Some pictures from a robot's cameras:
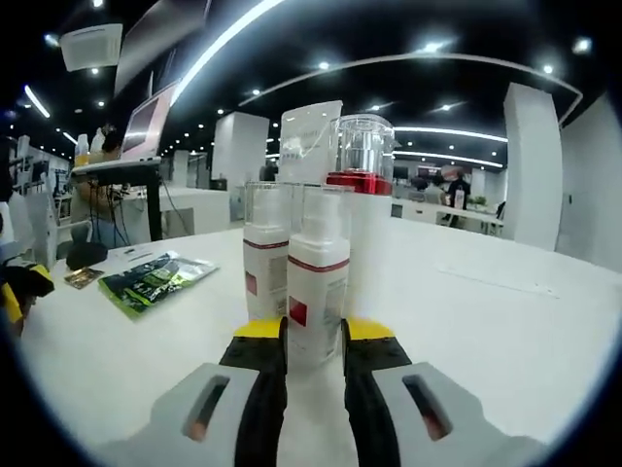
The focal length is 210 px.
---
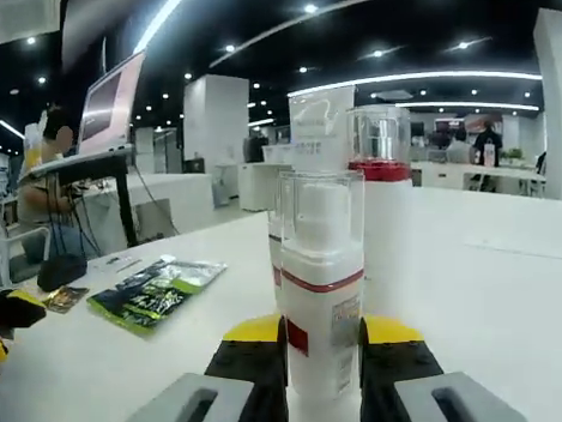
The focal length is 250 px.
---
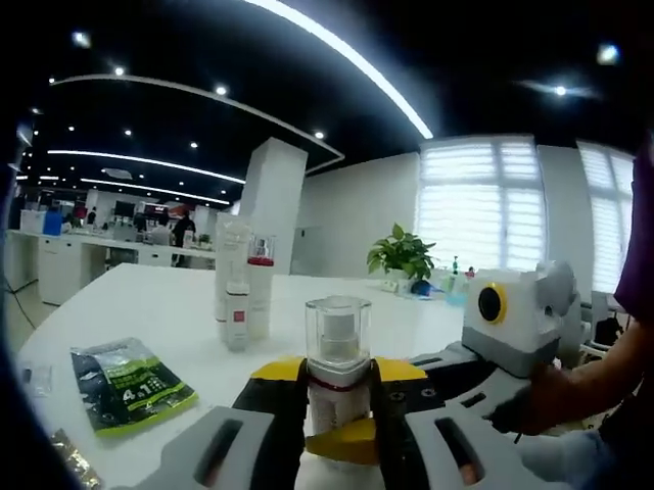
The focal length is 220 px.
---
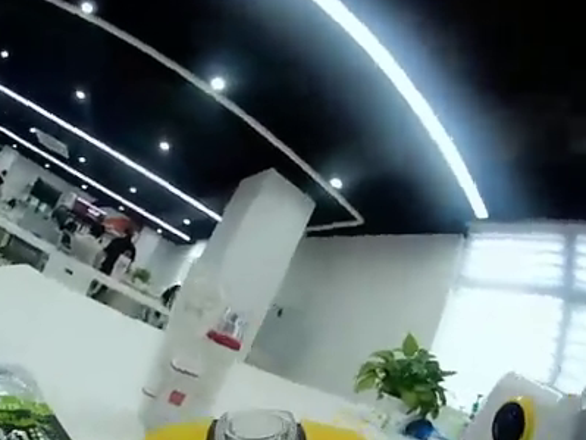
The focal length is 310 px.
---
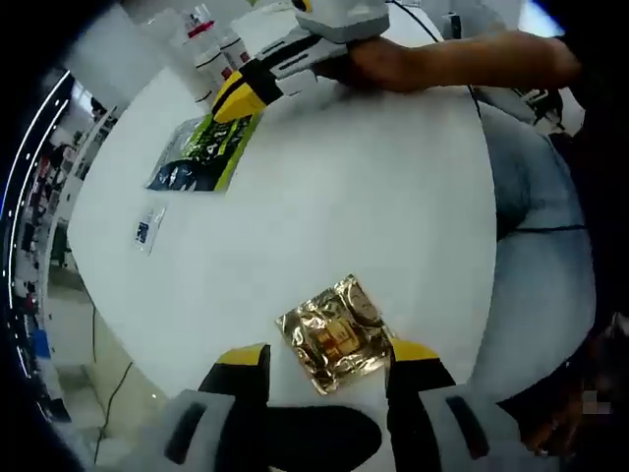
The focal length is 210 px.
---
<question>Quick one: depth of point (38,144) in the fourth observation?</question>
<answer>4137 mm</answer>
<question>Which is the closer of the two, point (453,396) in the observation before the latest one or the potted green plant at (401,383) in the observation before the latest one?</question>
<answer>the potted green plant at (401,383) in the observation before the latest one</answer>
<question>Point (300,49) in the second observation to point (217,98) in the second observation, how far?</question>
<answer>1904 mm</answer>
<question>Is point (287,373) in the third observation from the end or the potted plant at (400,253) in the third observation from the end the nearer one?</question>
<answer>point (287,373) in the third observation from the end</answer>
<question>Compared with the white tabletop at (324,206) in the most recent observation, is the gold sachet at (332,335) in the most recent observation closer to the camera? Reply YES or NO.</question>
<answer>YES</answer>
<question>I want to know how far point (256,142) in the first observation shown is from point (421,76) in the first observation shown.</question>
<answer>4006 mm</answer>
